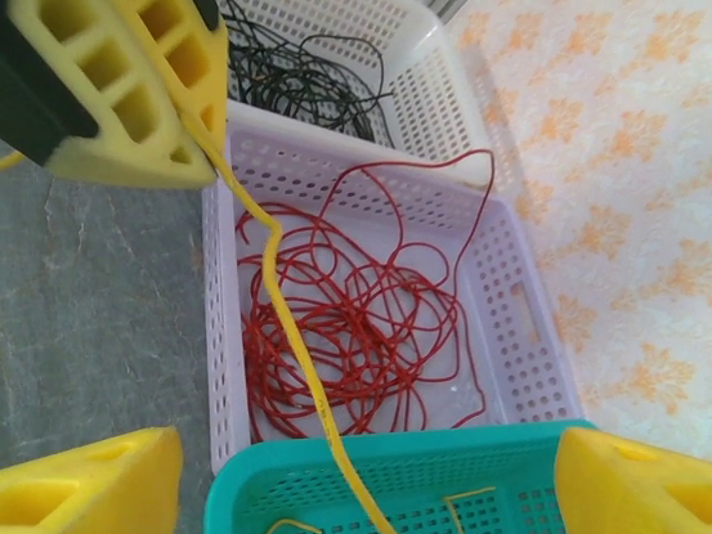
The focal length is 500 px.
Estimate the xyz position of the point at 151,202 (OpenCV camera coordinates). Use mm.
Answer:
(-164, -52, 407)

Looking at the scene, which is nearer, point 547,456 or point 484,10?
point 547,456

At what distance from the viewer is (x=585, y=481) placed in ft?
0.269

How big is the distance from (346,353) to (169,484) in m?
0.342

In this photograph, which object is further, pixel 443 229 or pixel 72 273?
pixel 443 229

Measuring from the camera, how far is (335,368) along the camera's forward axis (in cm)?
42.9

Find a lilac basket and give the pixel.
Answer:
(216,346)

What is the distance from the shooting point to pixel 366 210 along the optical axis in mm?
511

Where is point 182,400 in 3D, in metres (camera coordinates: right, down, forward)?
(-0.121, 0.093, 0.354)

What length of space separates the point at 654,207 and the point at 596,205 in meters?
0.057

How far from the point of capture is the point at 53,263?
0.347 metres

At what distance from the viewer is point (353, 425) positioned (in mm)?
411

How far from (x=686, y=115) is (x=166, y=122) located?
1.525ft

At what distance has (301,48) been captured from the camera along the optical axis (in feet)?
1.868

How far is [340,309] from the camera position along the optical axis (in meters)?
0.445

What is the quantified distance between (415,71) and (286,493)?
1.658ft

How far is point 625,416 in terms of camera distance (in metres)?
0.433

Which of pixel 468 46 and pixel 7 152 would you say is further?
pixel 468 46
